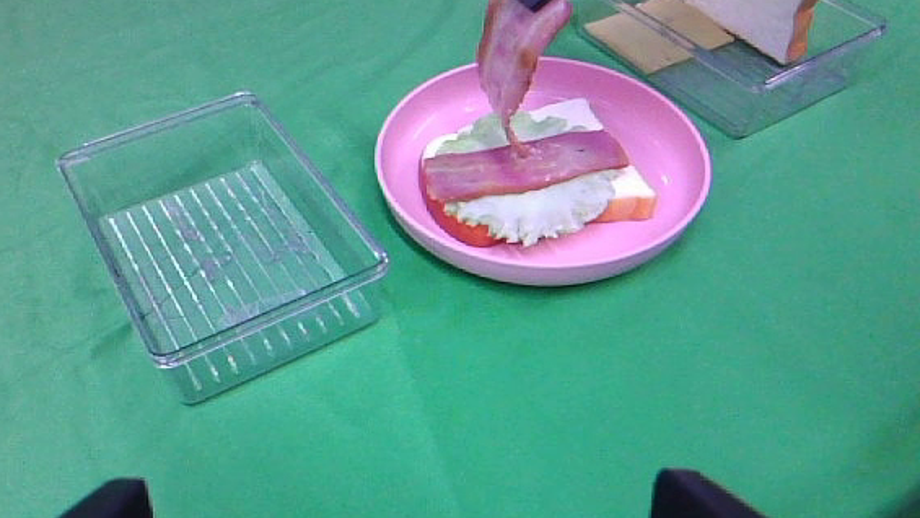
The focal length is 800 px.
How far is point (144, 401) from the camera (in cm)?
43.4
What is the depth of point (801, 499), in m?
0.388
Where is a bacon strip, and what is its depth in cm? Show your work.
Position in the image: (551, 160)
Endpoints: (426, 182), (622, 149)
Apparent size = sqrt((622 - 426)**2 + (182 - 149)**2) = 199 px
Physical size ~ 12.6 cm
Depth = focal length * physical size / apparent size = 800 * 12.6 / 199 = 50.7 cm
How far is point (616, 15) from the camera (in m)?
0.651
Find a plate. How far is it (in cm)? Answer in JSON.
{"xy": [663, 142], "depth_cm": 53.8}
